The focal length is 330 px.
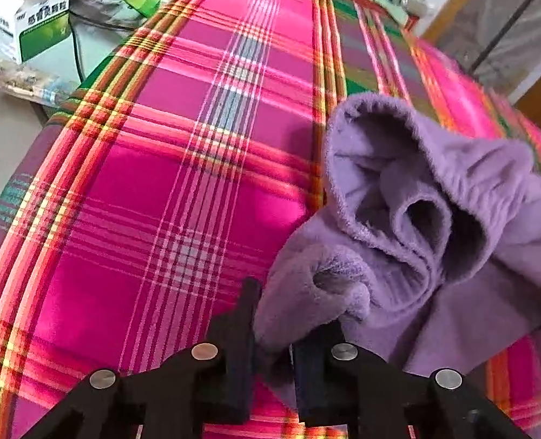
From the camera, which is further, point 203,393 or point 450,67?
point 450,67

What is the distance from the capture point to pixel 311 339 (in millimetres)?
90

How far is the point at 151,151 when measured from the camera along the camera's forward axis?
16.8 cm

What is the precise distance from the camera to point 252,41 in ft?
0.813

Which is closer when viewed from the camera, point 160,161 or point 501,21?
point 160,161

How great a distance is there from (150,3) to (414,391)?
524 mm

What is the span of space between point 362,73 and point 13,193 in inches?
11.51

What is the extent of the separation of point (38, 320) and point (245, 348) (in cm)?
9.4

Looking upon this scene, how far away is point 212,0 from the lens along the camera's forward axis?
0.875 feet

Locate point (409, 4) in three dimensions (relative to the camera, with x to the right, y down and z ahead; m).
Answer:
(0.467, -0.720, 0.881)

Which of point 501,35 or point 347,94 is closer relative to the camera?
point 347,94

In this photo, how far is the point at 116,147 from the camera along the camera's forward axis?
0.528 ft

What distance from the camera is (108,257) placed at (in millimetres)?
135

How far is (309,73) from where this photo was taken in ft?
0.826

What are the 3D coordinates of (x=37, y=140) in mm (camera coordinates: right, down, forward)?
(-127, -41, 146)

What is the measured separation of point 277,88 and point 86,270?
17.4 cm

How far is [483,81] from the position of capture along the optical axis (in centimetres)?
148.1

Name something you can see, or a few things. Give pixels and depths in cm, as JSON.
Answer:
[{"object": "pink plaid cloth", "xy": [151, 175], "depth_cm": 16.1}]
